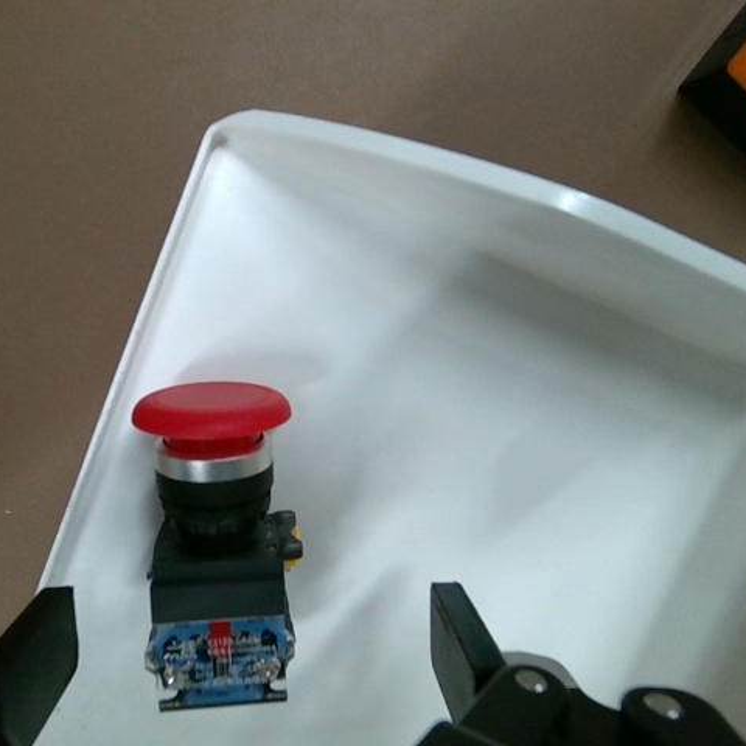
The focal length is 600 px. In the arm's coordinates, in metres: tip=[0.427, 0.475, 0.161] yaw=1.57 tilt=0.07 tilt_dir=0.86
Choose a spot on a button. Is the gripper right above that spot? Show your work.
Button: pixel (213, 515)
Where the gripper would land: (253, 594)
Offset right in the image ≈ -0.008 m
Offset up in the image ≈ 0.028 m
Image right, in the arm's axes = (cos(yaw), sin(yaw)) = (cos(1.57), sin(1.57)) = (0.001, 1.000)
Image up, in the arm's axes = (-sin(yaw), cos(yaw)) = (-1.000, 0.001)
Move = offset right * image right + offset up * image up = -0.008 * (0.001, 1.000) + 0.028 * (-1.000, 0.001) = (-0.028, -0.008) m
Goal = tip + move = (0.427, 0.475) + (-0.028, -0.008) = (0.399, 0.467) m
Length of the move = sqrt((-0.028)^2 + (-0.008)^2) = 0.029 m
Lined up (within 0.02 m)? 0.029 >= 0.02, so no
